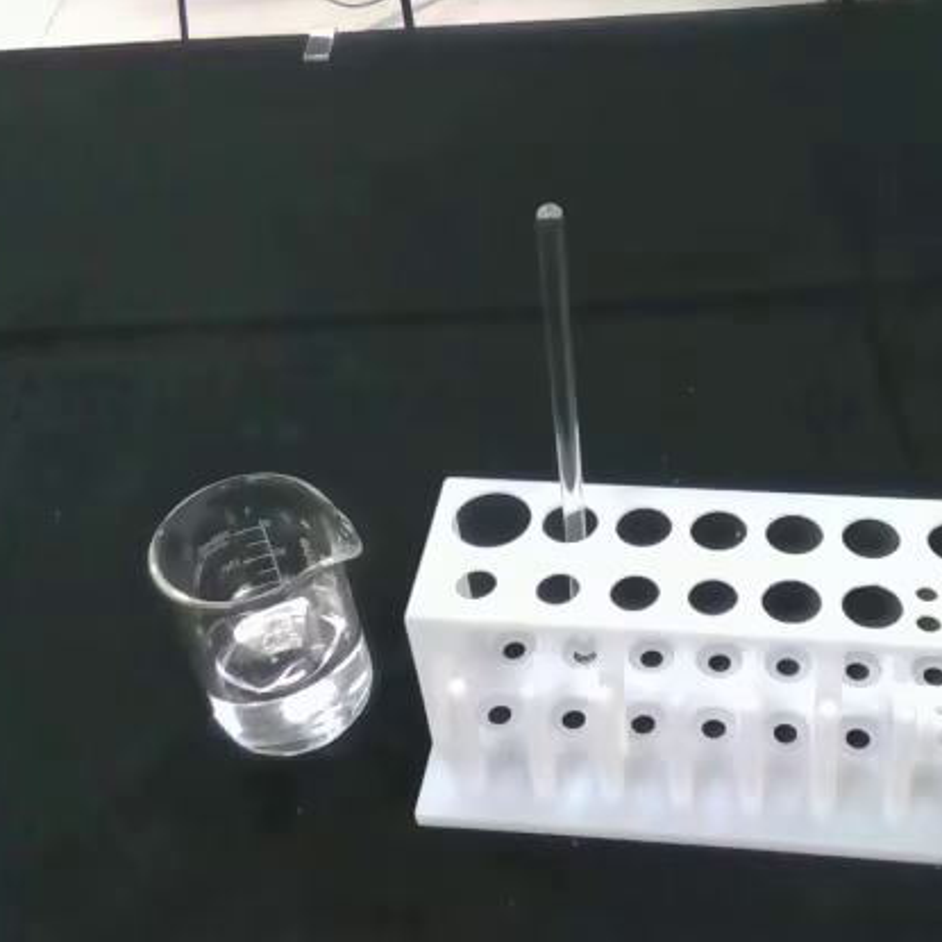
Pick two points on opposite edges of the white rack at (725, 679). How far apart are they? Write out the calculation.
Actual span ≈ 13.2 cm
Opposite edges: (712, 843), (739, 492)
Span in pixels = √((739 − 712)² + (843 − 492)²) = 352 px
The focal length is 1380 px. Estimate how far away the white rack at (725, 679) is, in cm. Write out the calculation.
Distance = focal length × actual span / span in pixels = 1380 × 13.2 / 352 = 51.8 cm
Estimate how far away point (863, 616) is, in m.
0.509
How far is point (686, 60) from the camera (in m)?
0.962
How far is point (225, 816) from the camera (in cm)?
54.3
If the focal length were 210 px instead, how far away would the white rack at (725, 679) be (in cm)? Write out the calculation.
Distance = focal length × actual span / span in pixels = 210 × 13.2 / 352 = 7.9 cm
